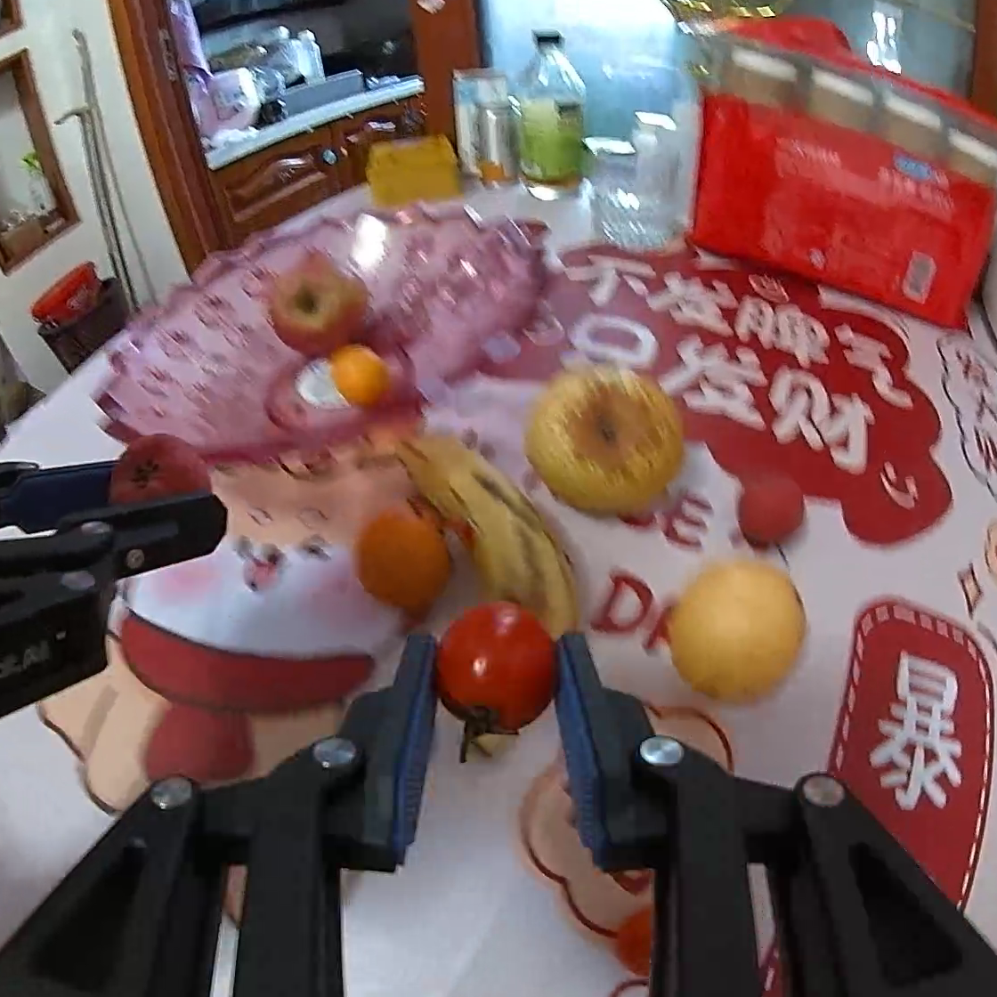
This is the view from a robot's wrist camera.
Input: If this photo were flipped vertically, which side would the pink tray at (208, 340) be on, left or right?
Output: left
Input: If this photo were rotated 90 degrees clockwise, would the pink tray at (208, 340) end up nearer the bottom or top?
Output: top
